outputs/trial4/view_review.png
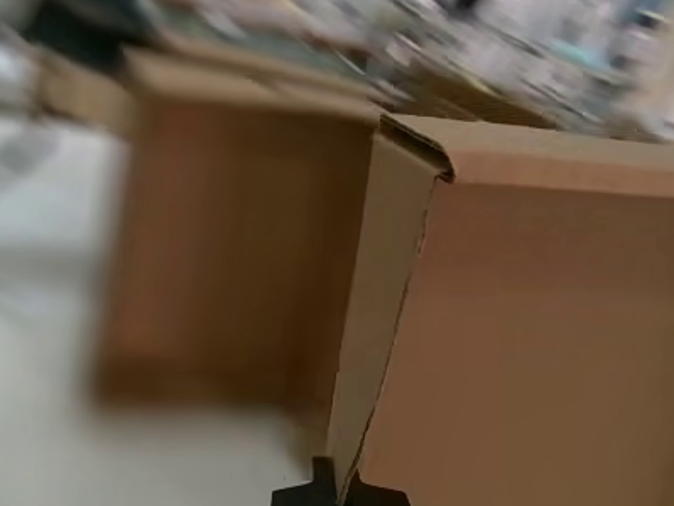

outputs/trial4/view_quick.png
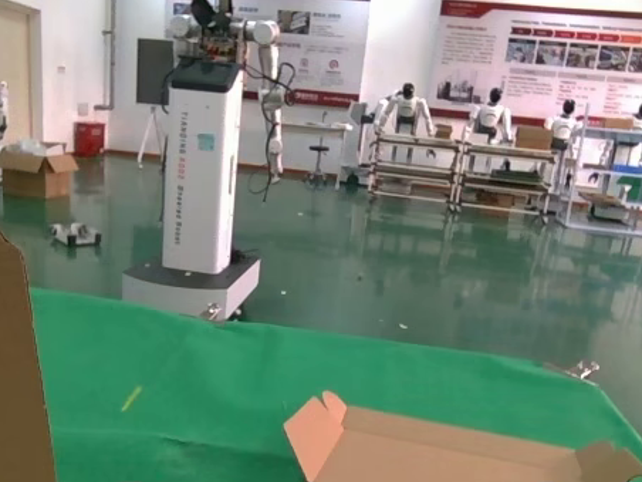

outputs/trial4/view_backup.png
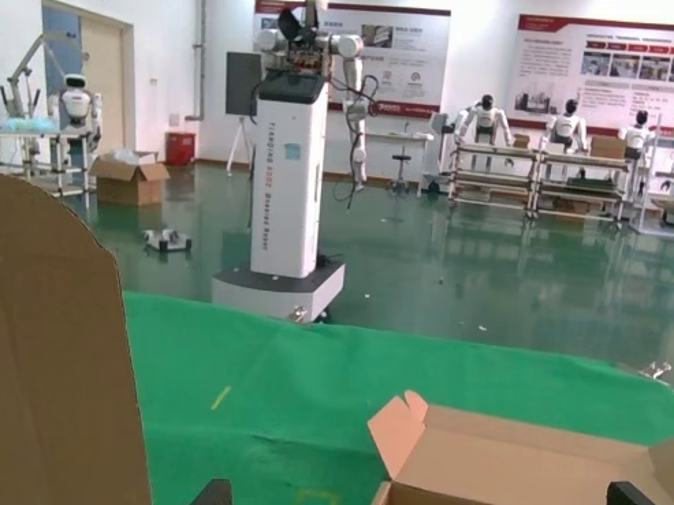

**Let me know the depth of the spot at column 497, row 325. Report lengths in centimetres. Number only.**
301.8

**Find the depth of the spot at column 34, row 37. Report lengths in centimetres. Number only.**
504.0

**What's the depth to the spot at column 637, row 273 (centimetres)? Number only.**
408.5

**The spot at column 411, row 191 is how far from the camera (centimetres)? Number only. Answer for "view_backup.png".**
650.8

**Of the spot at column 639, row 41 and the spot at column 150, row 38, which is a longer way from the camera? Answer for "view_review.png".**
spot at column 639, row 41

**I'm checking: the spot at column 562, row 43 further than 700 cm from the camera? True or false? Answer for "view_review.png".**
False

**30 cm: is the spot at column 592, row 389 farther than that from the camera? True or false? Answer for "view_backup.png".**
True

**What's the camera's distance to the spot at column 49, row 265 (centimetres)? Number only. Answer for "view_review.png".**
61.6

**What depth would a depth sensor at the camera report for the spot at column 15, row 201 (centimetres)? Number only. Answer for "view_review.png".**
68.3

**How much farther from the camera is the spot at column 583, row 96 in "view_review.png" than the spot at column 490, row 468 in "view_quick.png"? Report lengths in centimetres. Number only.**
482.5

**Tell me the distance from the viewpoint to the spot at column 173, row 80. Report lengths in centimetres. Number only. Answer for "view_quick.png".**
233.0

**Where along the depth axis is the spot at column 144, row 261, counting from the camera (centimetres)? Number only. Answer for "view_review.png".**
47.5

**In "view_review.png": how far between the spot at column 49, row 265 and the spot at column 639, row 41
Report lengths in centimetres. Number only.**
576.0

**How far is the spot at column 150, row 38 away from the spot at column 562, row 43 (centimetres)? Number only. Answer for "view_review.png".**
528.7

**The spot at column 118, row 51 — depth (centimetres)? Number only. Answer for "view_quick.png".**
668.1

